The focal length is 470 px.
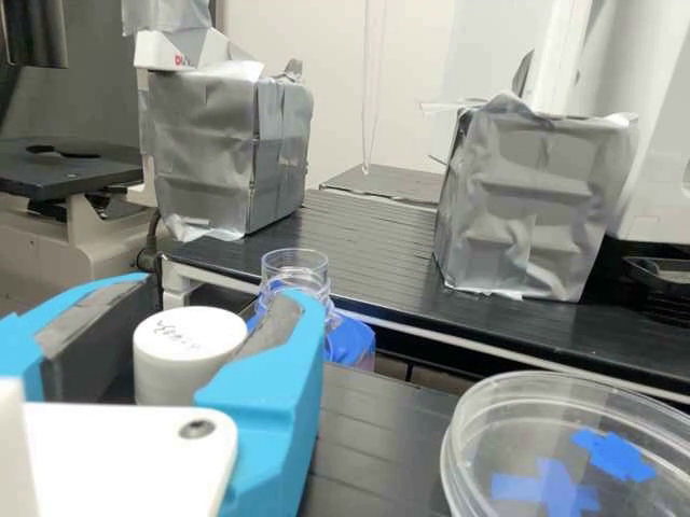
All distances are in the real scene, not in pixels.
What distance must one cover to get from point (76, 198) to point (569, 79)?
0.374 m

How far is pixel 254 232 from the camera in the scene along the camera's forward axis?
1.225ft

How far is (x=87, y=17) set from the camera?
1.124 m

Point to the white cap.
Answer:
(189, 345)

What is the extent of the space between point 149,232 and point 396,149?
83.7 cm

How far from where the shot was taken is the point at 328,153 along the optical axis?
4.078 ft

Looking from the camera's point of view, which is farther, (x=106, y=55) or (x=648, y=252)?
(x=106, y=55)

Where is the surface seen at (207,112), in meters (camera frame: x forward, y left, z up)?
(0.338, 0.101, 0.105)

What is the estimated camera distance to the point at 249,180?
34.3 centimetres

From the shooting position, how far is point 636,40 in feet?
0.967

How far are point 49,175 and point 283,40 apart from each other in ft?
3.080

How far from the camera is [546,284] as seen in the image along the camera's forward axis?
300 millimetres

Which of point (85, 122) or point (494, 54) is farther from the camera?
point (85, 122)

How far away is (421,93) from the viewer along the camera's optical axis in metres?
1.123

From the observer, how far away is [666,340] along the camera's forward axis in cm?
26.4

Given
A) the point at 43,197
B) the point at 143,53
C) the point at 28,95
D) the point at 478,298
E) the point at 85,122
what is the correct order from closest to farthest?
the point at 478,298 < the point at 143,53 < the point at 43,197 < the point at 28,95 < the point at 85,122

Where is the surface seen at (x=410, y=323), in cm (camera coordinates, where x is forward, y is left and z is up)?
(26.5, -3.5, -3.7)

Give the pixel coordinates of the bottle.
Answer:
[297, 269]

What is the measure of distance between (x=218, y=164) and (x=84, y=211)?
14.4cm
